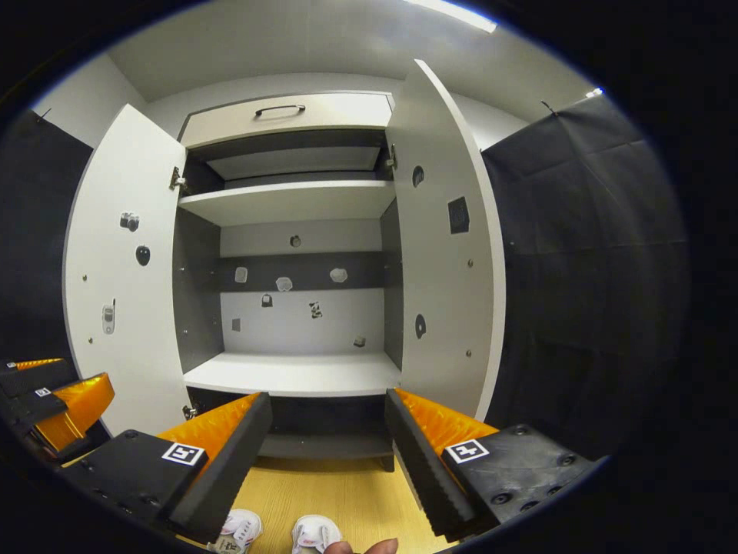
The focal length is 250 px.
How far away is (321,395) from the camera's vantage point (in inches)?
16.62

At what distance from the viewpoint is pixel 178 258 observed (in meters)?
0.41

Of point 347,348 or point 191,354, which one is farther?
point 347,348

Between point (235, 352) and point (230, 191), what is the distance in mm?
528

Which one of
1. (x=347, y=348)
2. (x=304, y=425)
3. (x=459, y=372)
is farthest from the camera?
(x=347, y=348)

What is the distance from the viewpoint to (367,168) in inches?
27.54

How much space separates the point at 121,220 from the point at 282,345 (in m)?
0.59

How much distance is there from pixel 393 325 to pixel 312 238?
0.37 meters

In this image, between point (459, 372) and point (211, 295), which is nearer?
point (459, 372)

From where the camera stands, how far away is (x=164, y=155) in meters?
0.30

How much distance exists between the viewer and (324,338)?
0.71 meters

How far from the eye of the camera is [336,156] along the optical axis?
0.59m

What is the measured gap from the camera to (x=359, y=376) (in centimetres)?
50.5

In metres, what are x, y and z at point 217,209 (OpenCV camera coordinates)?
(-0.359, -0.191, 0.492)

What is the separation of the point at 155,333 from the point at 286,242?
0.48m

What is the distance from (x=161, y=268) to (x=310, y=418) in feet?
1.89

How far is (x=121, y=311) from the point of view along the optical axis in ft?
0.73

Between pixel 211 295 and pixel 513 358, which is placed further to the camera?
pixel 513 358

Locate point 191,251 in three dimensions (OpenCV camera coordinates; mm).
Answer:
(-421, -73, 477)

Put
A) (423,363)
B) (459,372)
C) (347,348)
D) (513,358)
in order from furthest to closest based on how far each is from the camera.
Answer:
(513,358)
(347,348)
(423,363)
(459,372)

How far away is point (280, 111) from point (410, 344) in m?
0.61

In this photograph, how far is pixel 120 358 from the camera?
20.2cm

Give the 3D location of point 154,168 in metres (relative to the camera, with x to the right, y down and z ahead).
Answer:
(-0.375, -0.235, 0.278)
